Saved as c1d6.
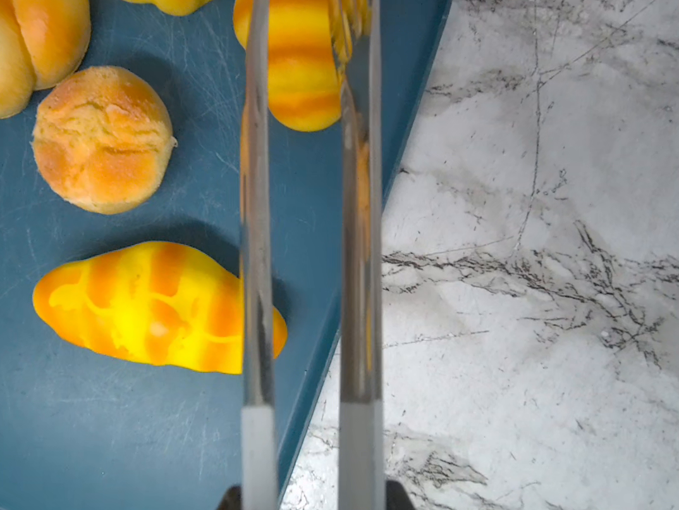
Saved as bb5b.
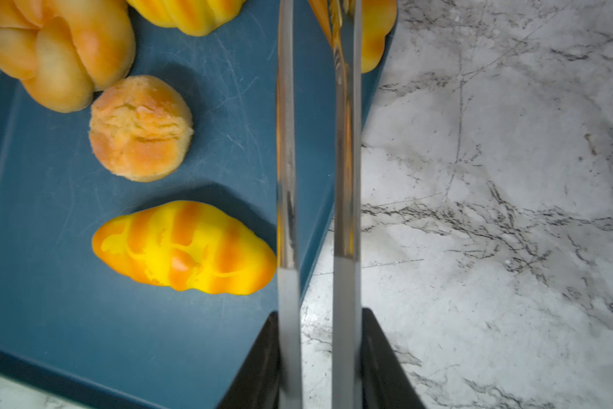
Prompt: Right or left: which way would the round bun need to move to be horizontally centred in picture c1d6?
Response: right

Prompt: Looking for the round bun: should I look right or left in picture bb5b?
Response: left

